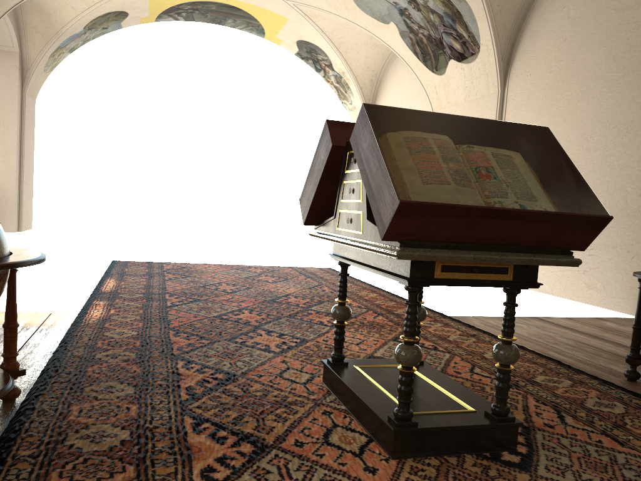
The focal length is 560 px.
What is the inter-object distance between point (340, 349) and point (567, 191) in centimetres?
197

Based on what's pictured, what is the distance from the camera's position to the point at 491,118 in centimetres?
1258

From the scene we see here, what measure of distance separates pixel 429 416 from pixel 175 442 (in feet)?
4.75

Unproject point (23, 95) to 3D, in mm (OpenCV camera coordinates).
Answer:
(-8866, -4657, 16567)

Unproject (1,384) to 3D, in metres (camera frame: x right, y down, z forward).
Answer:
(-1.82, 0.76, 3.17)

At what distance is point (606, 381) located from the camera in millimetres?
4848

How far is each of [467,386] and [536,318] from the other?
3982 mm

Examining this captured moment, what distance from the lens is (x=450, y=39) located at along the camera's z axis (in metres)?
13.1

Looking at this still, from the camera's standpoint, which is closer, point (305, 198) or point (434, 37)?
point (305, 198)

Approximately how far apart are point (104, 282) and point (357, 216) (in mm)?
6071

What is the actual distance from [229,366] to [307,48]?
16.6m

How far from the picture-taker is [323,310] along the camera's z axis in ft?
24.0

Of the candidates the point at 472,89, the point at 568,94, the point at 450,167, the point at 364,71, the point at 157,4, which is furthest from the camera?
the point at 364,71

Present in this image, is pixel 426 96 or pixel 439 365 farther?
pixel 426 96

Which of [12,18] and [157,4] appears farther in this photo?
[157,4]

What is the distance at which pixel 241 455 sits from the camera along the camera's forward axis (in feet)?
9.74

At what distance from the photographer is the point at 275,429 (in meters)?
3.34

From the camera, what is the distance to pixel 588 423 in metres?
3.79

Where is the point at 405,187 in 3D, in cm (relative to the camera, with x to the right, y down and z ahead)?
(41, -31, 269)

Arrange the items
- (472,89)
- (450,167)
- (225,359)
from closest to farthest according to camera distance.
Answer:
(450,167) → (225,359) → (472,89)

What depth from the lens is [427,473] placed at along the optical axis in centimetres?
289

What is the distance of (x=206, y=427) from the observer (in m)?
3.29

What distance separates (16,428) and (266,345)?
2.50m
